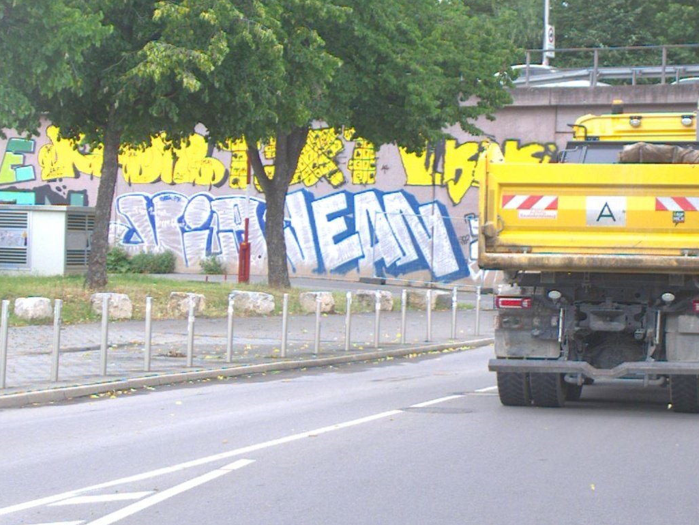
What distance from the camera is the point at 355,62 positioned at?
145 ft

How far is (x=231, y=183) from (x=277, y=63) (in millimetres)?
26196

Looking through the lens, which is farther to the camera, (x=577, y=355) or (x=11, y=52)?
(x=11, y=52)

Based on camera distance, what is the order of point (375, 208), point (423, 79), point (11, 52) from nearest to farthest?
point (11, 52) < point (423, 79) < point (375, 208)

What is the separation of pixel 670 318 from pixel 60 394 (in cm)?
618

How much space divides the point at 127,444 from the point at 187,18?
23407mm

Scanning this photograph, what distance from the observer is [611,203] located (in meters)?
23.0

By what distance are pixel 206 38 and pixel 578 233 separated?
64.0ft

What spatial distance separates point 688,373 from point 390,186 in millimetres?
43007

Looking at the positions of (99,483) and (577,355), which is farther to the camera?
(577,355)

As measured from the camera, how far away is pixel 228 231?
68.1 m

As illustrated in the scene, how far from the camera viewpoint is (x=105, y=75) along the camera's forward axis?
141ft

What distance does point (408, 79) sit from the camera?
48.7m

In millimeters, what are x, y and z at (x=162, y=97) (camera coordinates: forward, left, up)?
(42559, 3407, 2985)

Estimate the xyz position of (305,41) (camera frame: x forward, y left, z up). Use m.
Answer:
(43.72, 0.82, 4.10)

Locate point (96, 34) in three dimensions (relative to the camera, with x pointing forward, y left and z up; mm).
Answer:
(35185, 3817, 3419)

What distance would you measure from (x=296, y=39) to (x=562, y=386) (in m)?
20.7

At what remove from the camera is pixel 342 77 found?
44.2 metres

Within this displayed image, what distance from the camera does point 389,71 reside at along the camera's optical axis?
162 feet

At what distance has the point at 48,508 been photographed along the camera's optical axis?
1397 centimetres

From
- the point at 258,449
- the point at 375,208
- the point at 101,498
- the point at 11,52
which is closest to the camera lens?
the point at 101,498

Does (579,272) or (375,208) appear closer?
(579,272)

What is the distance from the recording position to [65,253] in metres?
52.5
